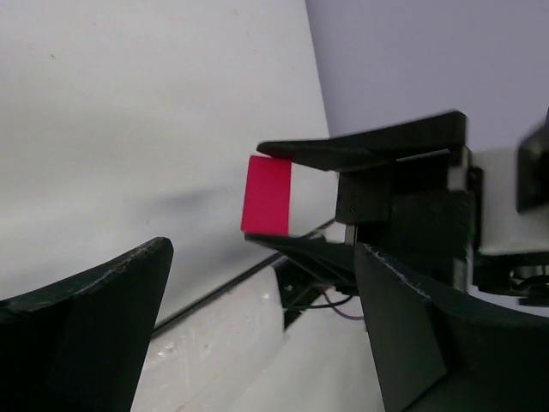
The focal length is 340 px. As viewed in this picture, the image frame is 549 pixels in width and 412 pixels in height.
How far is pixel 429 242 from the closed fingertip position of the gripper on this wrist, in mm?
104

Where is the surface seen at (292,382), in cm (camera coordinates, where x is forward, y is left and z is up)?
(58.0, -3.1, -30.0)

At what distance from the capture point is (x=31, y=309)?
70mm

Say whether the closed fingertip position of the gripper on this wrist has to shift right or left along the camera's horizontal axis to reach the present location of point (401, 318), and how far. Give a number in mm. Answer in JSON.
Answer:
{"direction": "right", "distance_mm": 41}

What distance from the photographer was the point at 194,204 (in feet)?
1.414

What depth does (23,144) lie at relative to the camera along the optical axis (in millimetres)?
277

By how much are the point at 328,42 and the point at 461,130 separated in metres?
0.714

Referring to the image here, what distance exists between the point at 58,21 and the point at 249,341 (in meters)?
0.437

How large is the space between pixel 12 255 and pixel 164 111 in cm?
22.1

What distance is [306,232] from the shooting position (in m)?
0.674

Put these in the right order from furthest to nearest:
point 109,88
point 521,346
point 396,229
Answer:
point 109,88
point 396,229
point 521,346

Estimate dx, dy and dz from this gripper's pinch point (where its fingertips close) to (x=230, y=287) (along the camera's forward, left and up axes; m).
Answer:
(0.322, 0.056, -0.092)

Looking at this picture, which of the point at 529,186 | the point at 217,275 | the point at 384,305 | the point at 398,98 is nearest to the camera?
the point at 384,305

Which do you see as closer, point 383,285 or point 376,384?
point 383,285

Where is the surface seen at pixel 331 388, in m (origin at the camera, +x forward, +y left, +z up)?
(0.704, -0.120, -0.377)

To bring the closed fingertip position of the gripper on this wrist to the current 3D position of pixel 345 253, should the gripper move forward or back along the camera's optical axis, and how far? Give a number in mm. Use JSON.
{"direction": "forward", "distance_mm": 49}

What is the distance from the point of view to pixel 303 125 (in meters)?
0.705

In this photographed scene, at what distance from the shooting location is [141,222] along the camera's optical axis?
1.195 feet

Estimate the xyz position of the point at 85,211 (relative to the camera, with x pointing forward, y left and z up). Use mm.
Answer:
(315, 178, -2)

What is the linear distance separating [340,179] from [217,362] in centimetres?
30.8

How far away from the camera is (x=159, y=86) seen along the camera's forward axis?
0.399 m

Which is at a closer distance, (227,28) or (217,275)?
(217,275)

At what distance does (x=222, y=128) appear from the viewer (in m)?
0.489

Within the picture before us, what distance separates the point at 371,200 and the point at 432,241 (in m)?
0.050

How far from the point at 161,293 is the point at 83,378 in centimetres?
5.7

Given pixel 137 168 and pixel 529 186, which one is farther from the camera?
pixel 137 168

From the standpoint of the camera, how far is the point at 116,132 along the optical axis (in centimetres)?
34.8
